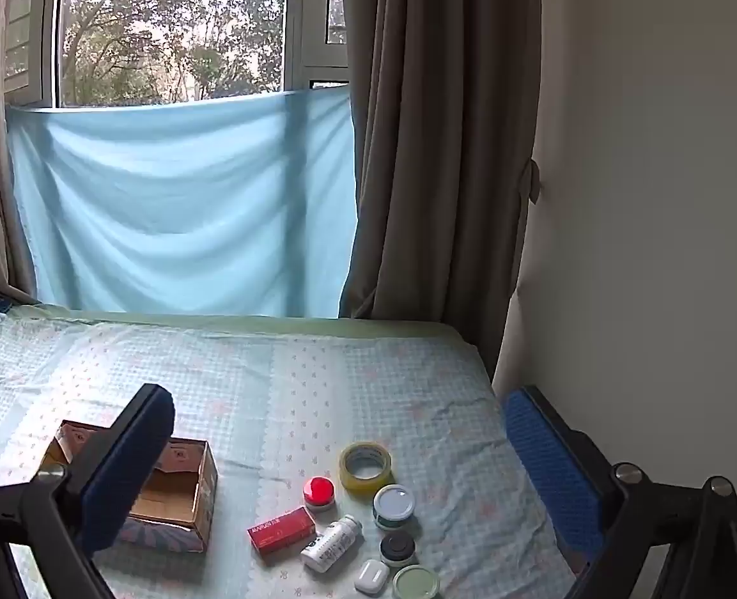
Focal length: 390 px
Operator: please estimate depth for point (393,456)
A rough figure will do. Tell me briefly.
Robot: Close to 72 cm.
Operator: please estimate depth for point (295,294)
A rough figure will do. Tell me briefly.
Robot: Close to 131 cm.
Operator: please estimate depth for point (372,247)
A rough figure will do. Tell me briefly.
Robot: Close to 103 cm.
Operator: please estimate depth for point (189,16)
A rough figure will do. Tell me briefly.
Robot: Close to 87 cm.
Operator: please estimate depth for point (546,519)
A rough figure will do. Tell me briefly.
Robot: Close to 58 cm.
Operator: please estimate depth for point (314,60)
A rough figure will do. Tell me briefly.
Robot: Close to 96 cm.
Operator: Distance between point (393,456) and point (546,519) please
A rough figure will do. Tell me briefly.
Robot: About 33 cm, straight-line.
